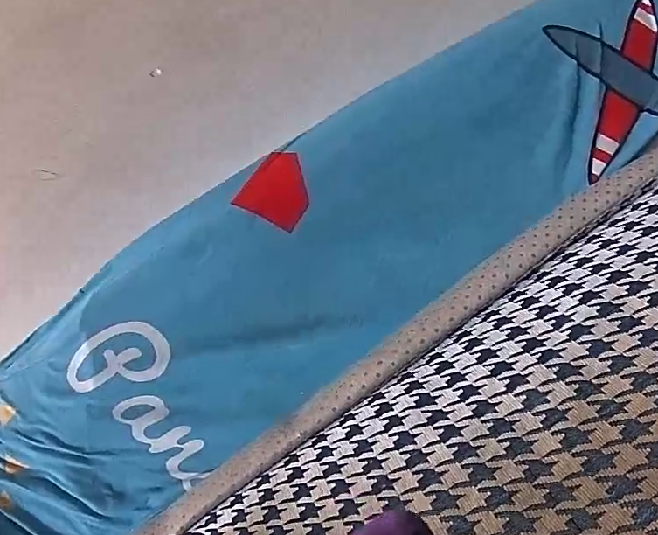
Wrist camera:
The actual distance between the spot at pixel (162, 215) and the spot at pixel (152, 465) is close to 0.213 m.
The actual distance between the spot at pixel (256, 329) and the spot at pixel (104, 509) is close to 0.192 m.
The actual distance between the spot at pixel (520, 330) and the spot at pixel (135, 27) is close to 0.412 m.
